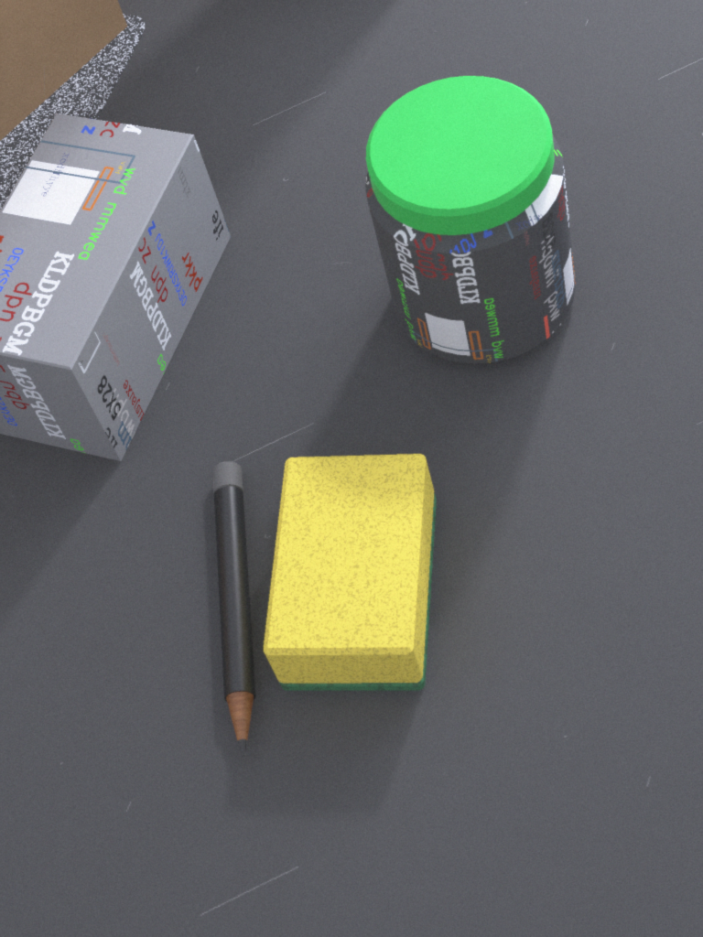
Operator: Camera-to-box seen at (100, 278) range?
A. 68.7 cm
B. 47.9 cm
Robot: A
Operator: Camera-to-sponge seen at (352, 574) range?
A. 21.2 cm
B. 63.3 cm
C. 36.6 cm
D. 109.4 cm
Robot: B
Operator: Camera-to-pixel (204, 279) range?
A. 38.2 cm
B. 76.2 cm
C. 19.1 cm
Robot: B
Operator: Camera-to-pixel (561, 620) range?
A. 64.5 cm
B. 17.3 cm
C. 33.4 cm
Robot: A
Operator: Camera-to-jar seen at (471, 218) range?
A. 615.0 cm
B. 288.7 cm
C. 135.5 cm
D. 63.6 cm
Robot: D
